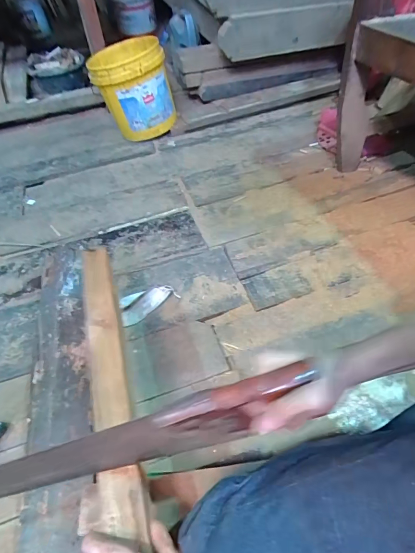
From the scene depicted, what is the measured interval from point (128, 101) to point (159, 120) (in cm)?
12.6

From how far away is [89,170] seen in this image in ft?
3.922

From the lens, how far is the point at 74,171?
119.3cm

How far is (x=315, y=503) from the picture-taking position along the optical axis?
0.288 m

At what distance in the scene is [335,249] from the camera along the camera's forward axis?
84.0 cm

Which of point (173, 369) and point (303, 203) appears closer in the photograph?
point (173, 369)

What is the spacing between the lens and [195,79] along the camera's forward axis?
1.363 meters

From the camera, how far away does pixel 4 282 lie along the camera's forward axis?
33.44 inches

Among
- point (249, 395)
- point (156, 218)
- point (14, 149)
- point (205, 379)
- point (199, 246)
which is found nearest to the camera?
point (249, 395)

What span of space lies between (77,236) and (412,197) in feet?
3.097

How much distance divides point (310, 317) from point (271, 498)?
0.467m

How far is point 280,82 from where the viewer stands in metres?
1.359

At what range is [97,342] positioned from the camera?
0.485 m

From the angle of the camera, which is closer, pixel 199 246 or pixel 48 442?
pixel 48 442

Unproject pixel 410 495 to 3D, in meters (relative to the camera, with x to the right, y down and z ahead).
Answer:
(0.164, 0.177, 0.273)

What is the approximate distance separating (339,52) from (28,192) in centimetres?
127.6

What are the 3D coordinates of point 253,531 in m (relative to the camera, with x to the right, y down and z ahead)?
(0.040, 0.218, 0.289)

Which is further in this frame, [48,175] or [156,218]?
[48,175]

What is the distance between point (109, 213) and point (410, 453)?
0.916 m

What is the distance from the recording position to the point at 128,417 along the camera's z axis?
41.6cm

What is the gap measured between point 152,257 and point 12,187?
637 mm

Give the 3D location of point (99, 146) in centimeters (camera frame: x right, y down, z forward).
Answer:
(-41.0, -49.4, 128.7)

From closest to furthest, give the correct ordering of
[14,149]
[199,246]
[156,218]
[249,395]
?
[249,395]
[199,246]
[156,218]
[14,149]
